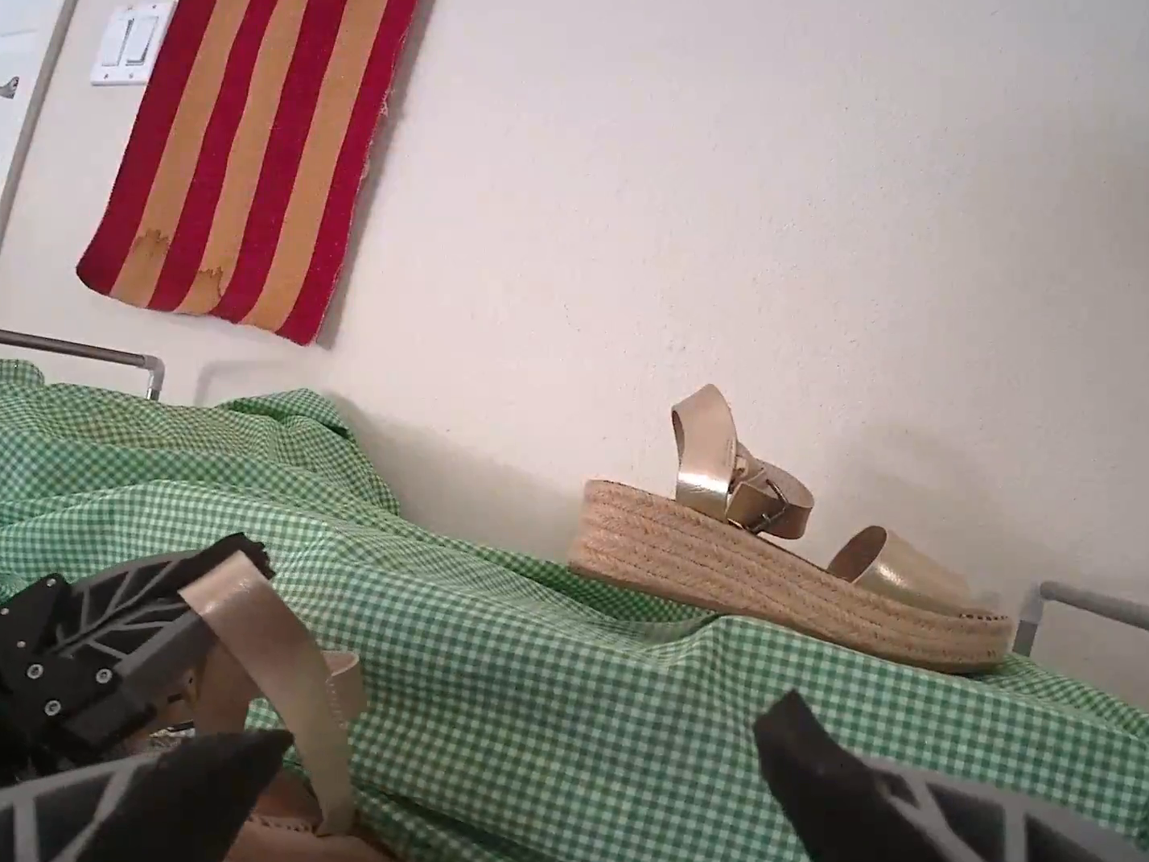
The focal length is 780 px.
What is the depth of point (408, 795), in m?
0.347
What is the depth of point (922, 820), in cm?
7.7
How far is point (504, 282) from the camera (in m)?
0.731
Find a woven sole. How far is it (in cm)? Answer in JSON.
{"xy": [638, 542], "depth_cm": 42.6}
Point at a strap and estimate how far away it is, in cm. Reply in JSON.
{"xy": [724, 481], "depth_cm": 40.7}
